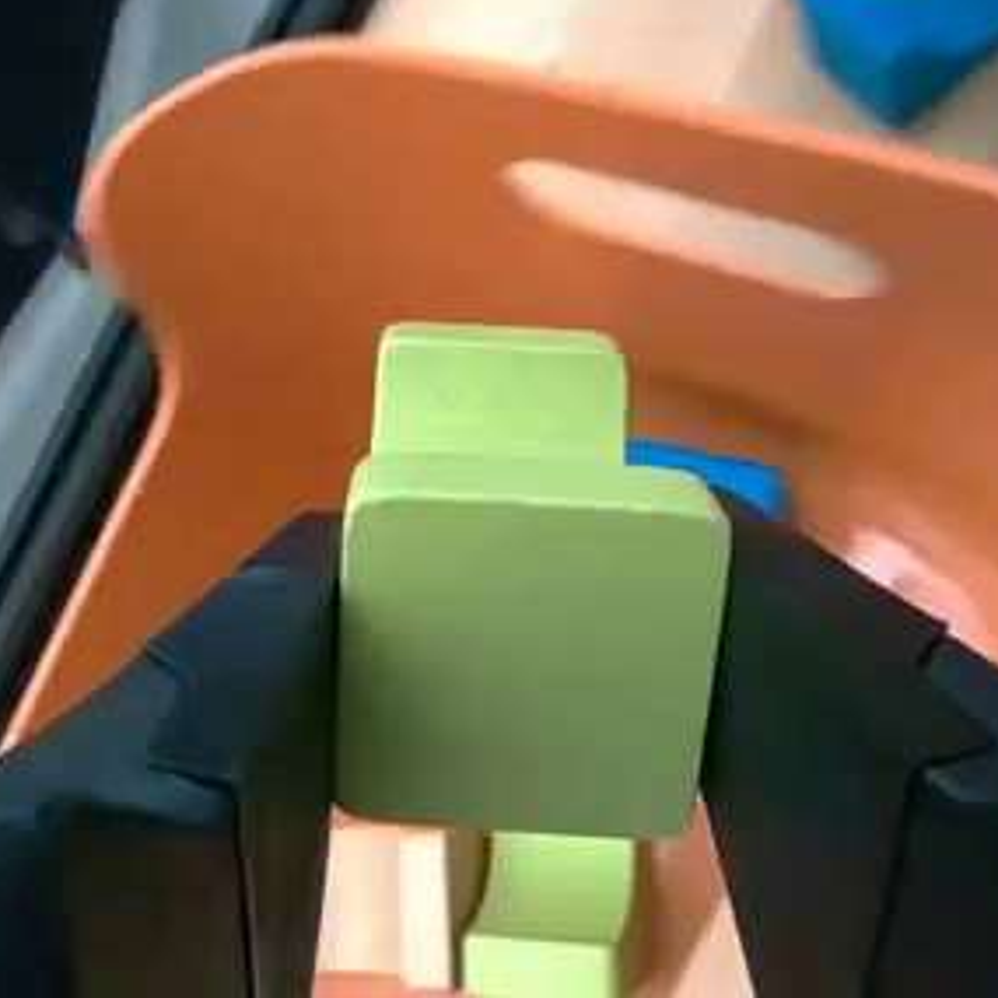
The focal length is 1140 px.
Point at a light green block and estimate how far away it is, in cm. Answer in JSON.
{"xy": [548, 940], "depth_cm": 20.6}
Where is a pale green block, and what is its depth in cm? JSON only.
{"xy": [530, 565], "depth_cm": 8.5}
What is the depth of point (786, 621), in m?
0.079
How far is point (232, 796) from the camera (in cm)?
6.1
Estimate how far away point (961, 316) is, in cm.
15.5
